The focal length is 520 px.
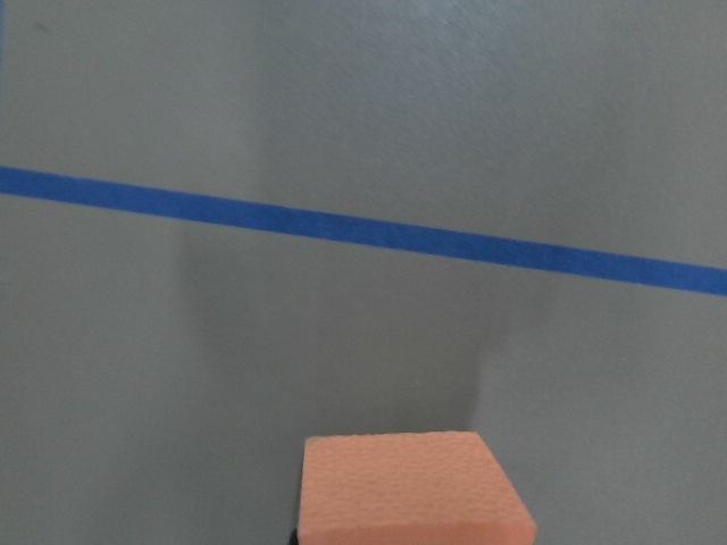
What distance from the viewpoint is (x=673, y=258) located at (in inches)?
7.65

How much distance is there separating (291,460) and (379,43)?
15.6 centimetres

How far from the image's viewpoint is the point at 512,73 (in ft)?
0.617

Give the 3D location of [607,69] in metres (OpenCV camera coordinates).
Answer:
(0.088, -0.072, 0.189)

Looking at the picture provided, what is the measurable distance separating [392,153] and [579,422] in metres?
0.123

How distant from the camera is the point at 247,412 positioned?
196 millimetres

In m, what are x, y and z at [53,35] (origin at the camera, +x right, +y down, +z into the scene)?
(-0.109, -0.083, 0.184)

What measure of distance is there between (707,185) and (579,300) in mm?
63

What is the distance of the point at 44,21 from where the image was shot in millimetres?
183

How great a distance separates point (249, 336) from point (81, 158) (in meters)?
0.088

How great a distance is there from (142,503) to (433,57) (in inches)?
7.76

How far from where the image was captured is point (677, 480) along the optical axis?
0.201m

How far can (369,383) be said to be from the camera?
0.196m

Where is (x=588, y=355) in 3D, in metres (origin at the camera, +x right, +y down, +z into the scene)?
(0.084, 0.032, 0.196)

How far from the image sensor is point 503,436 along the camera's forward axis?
198 millimetres

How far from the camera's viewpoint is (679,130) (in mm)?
191

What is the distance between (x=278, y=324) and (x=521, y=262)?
0.303ft

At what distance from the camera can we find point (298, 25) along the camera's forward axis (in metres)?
0.185
